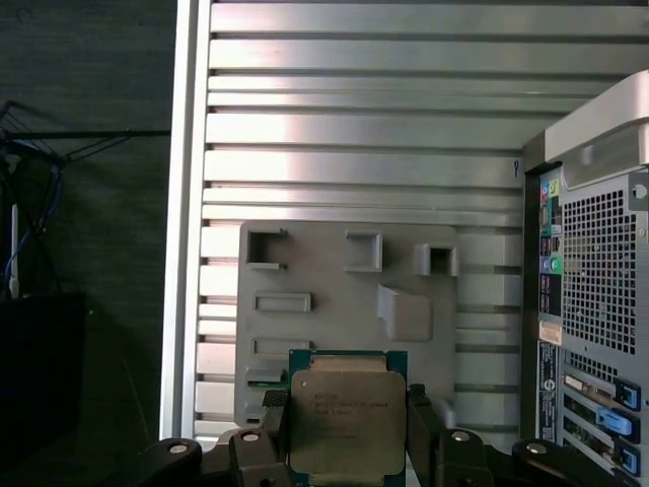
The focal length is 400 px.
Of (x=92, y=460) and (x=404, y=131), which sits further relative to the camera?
(x=92, y=460)

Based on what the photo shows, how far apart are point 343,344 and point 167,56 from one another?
1274mm

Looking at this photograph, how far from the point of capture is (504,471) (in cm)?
10.9

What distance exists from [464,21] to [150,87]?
1176 millimetres

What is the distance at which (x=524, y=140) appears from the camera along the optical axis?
1.333 ft

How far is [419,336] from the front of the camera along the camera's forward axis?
260 millimetres

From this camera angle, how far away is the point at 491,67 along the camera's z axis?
41.0cm

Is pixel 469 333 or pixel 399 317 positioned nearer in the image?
pixel 399 317

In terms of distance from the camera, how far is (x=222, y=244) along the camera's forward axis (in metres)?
0.417

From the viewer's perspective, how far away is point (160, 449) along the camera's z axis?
103 mm

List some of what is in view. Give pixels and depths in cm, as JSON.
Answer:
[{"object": "grey fixture plate", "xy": [322, 327], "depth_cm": 40.1}, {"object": "cpu", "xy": [347, 427], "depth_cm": 14.9}]

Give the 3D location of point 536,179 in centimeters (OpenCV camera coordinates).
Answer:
(20.8, -6.6, 38.7)

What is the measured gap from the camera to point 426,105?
41.2 cm

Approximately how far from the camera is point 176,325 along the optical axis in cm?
41.5

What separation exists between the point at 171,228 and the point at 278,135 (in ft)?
0.483

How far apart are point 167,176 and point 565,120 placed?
3.953ft

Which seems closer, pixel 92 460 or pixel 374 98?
pixel 374 98

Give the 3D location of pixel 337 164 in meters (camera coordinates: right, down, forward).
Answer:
(0.015, -0.085, 0.414)
